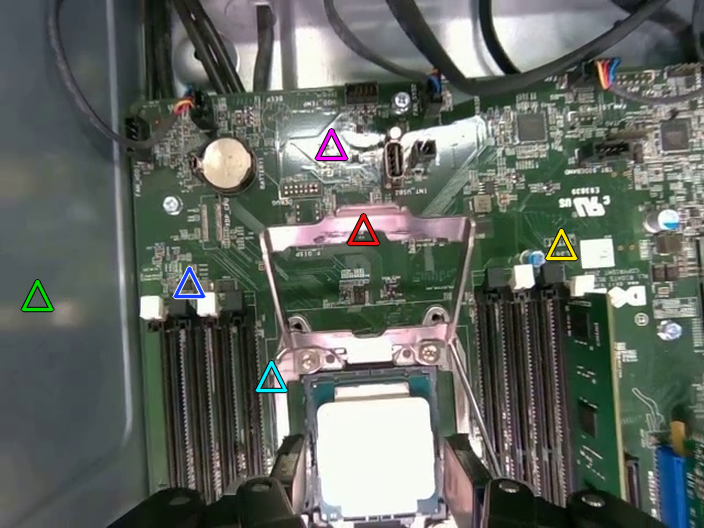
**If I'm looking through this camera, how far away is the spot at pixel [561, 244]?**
6.9 in

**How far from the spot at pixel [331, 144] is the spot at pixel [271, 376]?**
3.8 in

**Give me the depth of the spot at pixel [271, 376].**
6.8 in

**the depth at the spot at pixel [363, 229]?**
6.9 in

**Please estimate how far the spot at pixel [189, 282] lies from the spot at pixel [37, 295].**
2.2 in

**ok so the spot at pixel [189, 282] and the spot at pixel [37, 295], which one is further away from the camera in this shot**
the spot at pixel [189, 282]

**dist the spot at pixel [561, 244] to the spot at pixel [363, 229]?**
3.2 in

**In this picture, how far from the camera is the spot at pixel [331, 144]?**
6.9 in

